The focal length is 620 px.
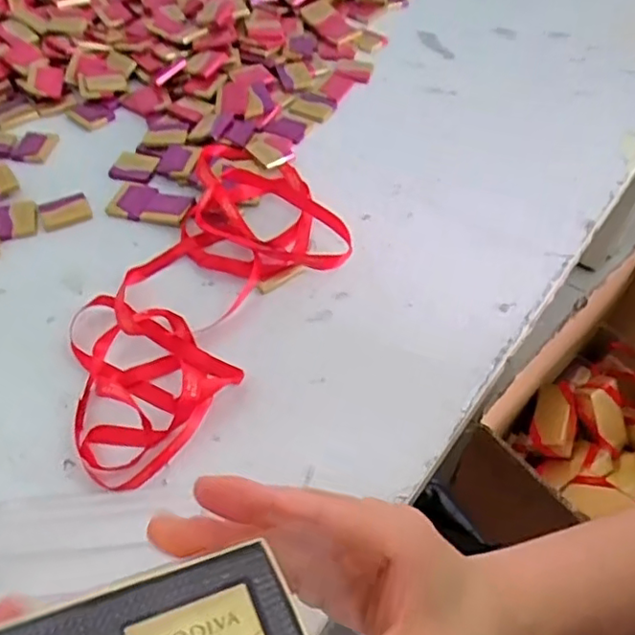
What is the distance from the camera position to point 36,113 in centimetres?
62.6

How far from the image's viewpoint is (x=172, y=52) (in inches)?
26.15

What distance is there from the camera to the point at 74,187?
21.73 inches

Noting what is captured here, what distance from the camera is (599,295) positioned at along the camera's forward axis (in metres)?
0.873

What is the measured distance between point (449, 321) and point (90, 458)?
10.46 inches

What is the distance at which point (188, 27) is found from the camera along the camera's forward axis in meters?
0.693

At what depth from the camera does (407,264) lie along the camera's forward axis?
48.3 cm

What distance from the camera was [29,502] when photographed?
0.372 meters

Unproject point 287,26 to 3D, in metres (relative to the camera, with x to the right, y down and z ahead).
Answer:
(-0.034, -0.332, 0.702)

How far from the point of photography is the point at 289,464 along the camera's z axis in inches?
15.07

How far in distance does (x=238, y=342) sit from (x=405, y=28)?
491 mm

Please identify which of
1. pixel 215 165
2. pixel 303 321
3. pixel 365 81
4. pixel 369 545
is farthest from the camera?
pixel 365 81

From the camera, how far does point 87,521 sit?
0.359 metres

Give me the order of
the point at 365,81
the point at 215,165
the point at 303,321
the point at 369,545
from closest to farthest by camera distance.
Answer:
the point at 369,545 → the point at 303,321 → the point at 215,165 → the point at 365,81

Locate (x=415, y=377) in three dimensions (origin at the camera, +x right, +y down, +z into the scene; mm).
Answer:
(68, 42, 426)

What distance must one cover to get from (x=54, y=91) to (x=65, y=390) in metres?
0.368

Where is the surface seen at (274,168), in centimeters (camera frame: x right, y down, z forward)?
(-3.8, -13.3, 54.8)

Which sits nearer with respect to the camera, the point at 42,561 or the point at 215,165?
the point at 42,561

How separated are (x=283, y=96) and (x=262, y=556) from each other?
525mm

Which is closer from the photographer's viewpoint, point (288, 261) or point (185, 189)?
point (288, 261)

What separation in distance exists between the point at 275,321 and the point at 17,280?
0.211 metres

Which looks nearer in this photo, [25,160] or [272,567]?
[272,567]

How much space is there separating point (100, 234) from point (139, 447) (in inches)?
8.33
